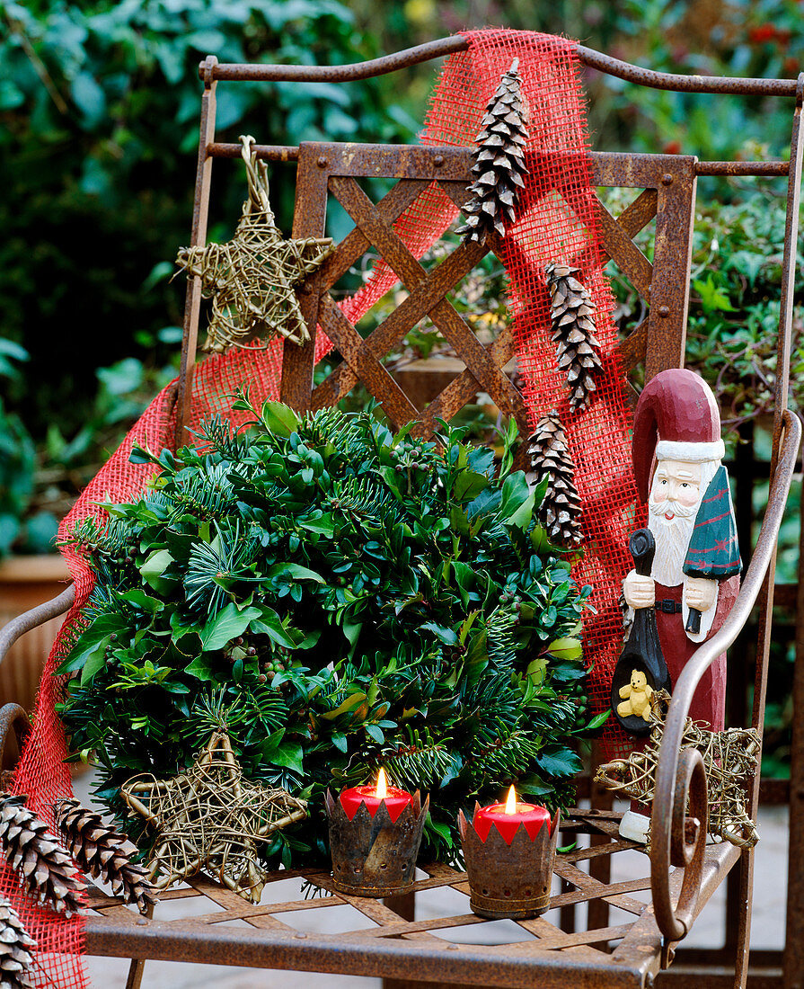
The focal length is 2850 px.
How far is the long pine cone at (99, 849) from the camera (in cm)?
235.0
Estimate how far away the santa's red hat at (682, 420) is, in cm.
242.7
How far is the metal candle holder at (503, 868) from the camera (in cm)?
230.1
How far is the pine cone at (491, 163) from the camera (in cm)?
259.5
